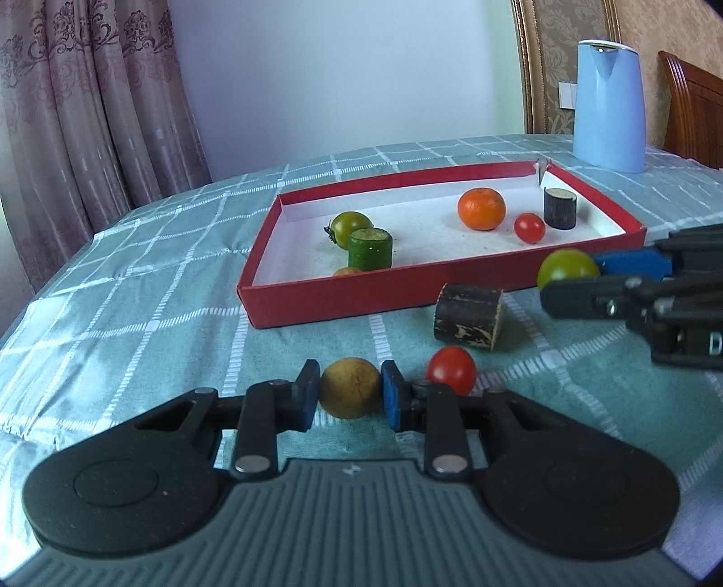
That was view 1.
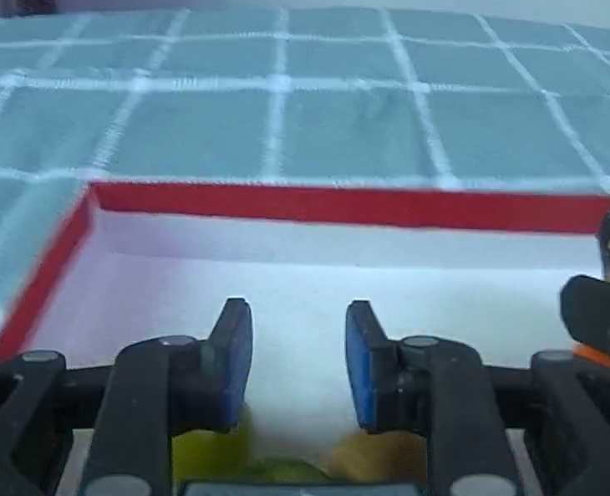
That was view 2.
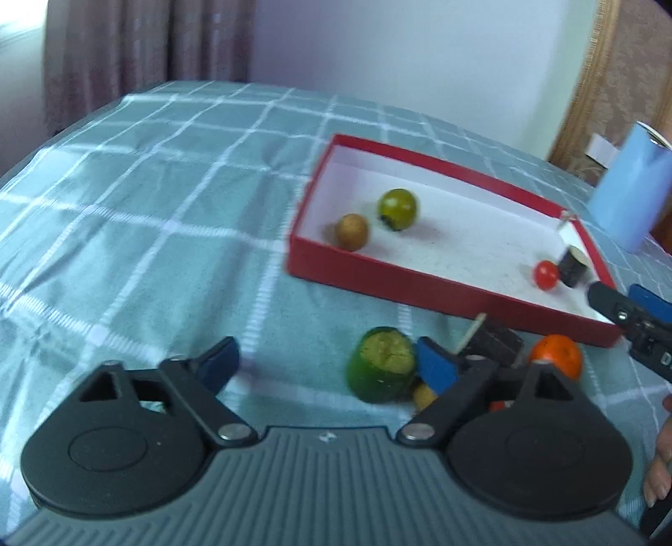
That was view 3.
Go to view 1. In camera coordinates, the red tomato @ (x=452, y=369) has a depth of 147 mm.
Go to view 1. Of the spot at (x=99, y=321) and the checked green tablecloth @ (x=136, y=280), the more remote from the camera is the checked green tablecloth @ (x=136, y=280).
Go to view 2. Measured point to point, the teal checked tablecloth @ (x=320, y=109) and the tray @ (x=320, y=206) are 143 mm apart.
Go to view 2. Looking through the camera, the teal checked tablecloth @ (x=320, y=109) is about 372 mm away.
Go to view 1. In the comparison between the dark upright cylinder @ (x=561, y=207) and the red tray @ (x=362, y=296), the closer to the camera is the red tray.
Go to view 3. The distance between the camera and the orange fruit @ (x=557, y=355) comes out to 162 mm.
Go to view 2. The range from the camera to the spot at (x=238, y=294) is 243 mm.
